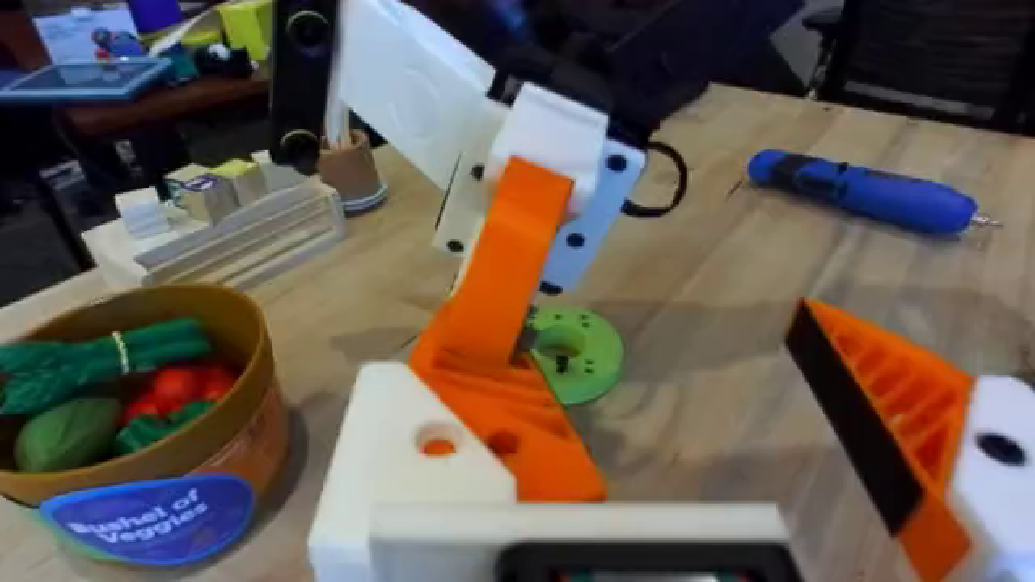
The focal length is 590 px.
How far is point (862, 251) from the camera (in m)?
0.533
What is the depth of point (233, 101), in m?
1.391
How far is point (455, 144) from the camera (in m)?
0.253
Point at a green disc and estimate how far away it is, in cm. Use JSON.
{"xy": [576, 348], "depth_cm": 42.5}
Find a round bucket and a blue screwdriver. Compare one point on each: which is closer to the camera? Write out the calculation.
Round bucket: at (152, 508), depth ≈ 26.5 cm
Blue screwdriver: at (922, 204), depth ≈ 53.2 cm
Depths: 26.5 < 53.2
Answer: round bucket
